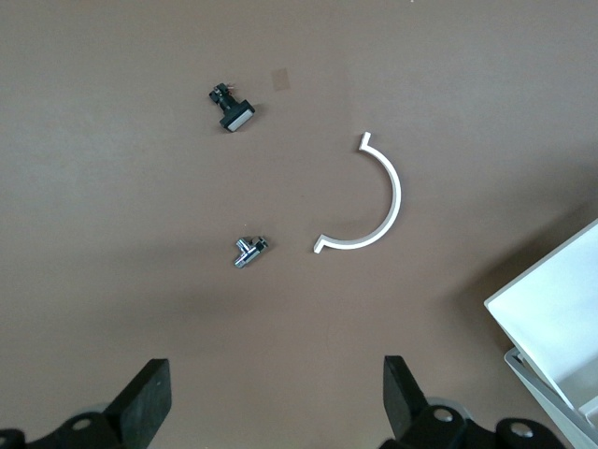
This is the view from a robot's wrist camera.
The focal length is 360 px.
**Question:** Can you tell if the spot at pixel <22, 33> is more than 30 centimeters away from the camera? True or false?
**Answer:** true

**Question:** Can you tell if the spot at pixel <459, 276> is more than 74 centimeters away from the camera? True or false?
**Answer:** false

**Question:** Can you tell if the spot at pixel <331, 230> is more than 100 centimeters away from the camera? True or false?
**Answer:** false

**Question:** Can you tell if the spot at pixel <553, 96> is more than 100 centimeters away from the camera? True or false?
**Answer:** false

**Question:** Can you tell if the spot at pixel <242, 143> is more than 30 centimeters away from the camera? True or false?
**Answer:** true

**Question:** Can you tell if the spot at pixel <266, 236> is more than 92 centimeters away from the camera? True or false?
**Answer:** false

